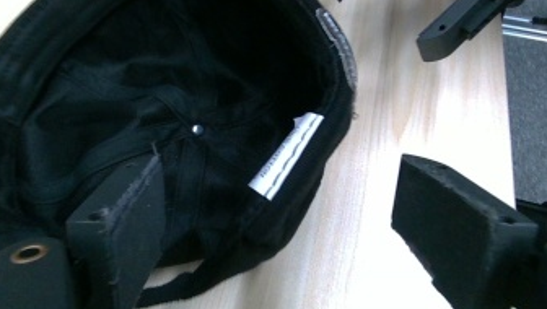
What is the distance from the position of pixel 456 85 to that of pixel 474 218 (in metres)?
0.199

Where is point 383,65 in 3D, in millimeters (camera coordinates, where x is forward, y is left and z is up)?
(253, -76, 62)

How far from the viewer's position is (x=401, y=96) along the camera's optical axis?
241 millimetres

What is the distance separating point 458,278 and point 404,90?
7.24 inches

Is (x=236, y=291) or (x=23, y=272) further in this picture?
(x=236, y=291)

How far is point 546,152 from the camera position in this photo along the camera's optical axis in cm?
102.5

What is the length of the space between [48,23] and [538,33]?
4.886ft

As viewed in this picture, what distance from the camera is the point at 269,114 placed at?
212 millimetres

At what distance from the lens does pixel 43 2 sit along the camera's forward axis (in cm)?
17.1

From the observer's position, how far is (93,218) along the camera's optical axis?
66 millimetres

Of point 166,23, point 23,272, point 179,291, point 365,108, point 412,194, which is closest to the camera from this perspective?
point 23,272

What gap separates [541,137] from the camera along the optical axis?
1045 mm

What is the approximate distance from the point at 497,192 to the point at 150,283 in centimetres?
20.1

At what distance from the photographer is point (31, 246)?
0.063 m

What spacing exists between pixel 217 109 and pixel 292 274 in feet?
0.338

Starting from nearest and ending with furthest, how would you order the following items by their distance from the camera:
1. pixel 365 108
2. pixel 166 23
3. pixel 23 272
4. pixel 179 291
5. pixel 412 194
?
pixel 23 272
pixel 412 194
pixel 179 291
pixel 166 23
pixel 365 108

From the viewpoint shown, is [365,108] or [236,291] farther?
[365,108]

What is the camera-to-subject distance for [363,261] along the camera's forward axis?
0.627 feet

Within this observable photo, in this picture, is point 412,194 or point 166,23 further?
point 166,23

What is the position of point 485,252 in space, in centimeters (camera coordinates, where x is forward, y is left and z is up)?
(7.2, -4.2, -1.9)

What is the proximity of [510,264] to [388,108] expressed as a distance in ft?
0.573

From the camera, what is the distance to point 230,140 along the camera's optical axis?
8.19 inches

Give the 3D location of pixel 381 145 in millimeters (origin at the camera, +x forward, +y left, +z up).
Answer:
(223, -66, 6)
